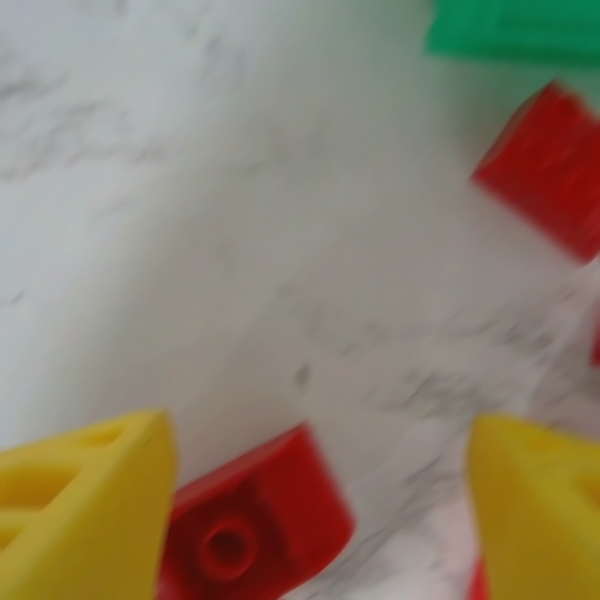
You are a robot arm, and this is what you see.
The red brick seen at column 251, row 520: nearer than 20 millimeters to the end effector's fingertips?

No.

